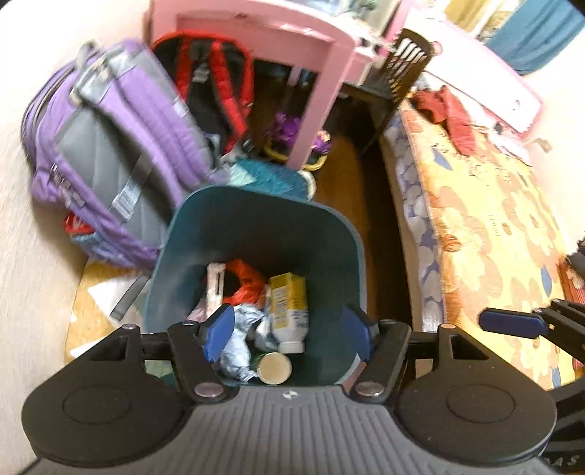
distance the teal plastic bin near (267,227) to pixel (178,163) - 23.5 centimetres
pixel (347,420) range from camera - 4.9 centimetres
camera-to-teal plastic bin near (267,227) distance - 37.7 centimetres
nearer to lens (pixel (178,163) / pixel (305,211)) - pixel (305,211)
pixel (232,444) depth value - 4.2 centimetres
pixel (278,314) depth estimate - 42.6 centimetres
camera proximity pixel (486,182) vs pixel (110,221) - pixel (110,221)
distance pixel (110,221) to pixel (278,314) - 30.1 centimetres
